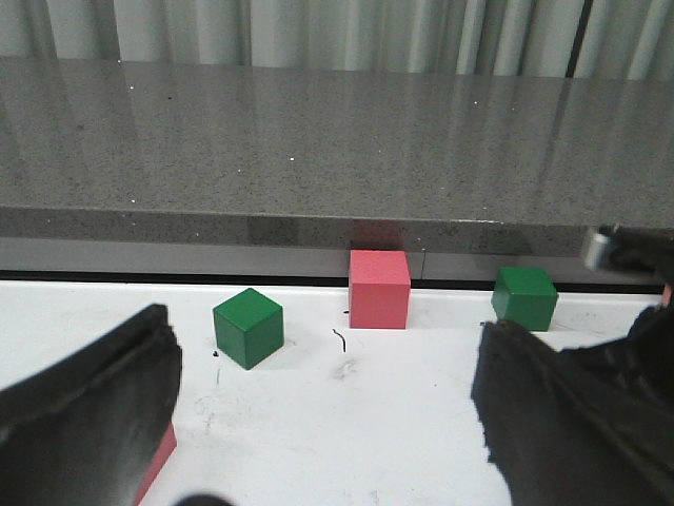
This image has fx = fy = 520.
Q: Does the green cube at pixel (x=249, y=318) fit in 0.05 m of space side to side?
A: No
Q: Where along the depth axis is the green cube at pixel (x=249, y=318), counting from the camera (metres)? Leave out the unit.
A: 0.474
